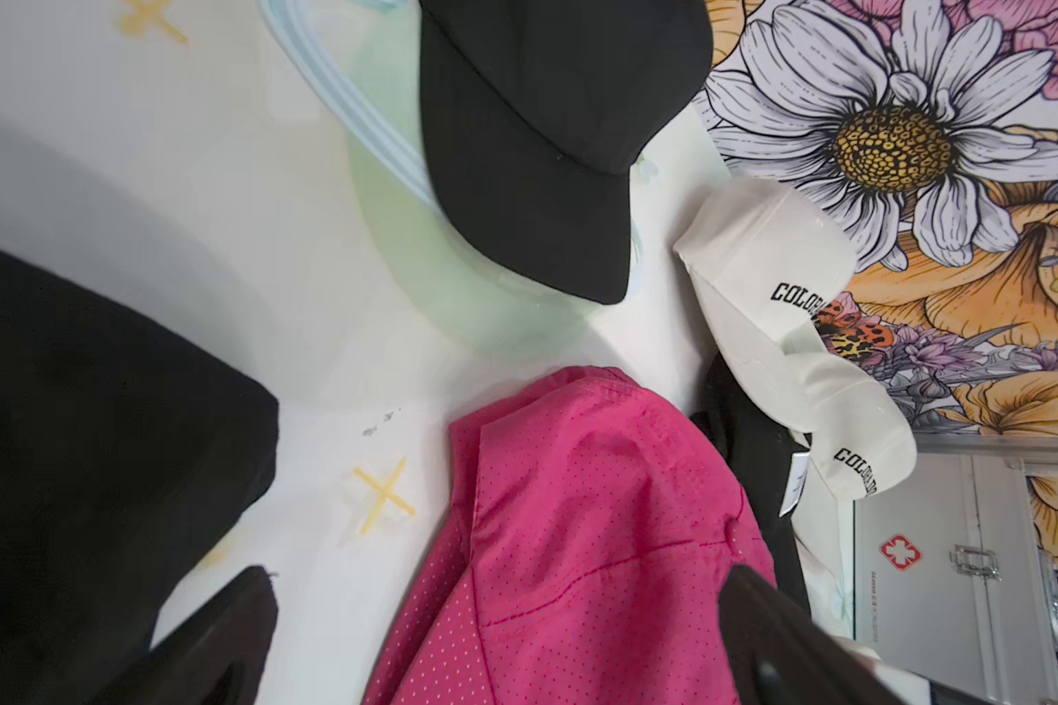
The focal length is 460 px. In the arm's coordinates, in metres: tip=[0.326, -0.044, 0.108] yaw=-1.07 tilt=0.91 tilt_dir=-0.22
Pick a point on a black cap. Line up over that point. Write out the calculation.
Black cap: pixel (565, 23)
Where the gripper would land: (323, 511)
Offset right in the image ≈ 0.108 m
Offset up in the image ≈ 0.235 m
Image right, in the arm's axes = (cos(yaw), sin(yaw)) = (cos(-1.07), sin(-1.07)) = (0.480, -0.877)
Image up, in the arm's axes = (-sin(yaw), cos(yaw)) = (0.877, 0.480)
Move = offset right × image right + offset up × image up = 0.108 × (0.480, -0.877) + 0.235 × (0.877, 0.480) = (0.258, 0.018) m
Goal = tip + move = (0.326, -0.044) + (0.258, 0.018) = (0.584, -0.026) m
Distance to move = √(0.258² + 0.018²) = 0.259 m
Lined up before moving (within 0.02 m)? 0.259 ≥ 0.02, so no
